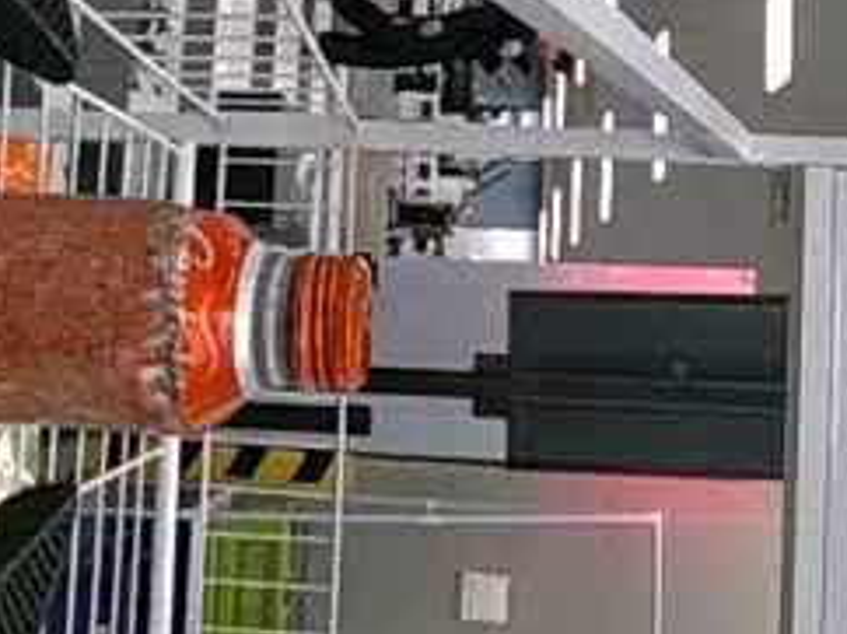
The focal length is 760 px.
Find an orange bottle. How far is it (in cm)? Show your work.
Pixel: (54, 309)
Endpoints: (103, 425), (116, 201)
Apparent span = √((116 - 103)² + (425 - 201)²) = 224 px
Real span ≈ 5.7 cm
Distance = focal length × real span / apparent span = 760 × 5.7 / 224 = 19.3 cm
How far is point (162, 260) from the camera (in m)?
0.183
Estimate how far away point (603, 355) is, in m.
1.365
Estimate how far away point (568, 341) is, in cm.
138.2
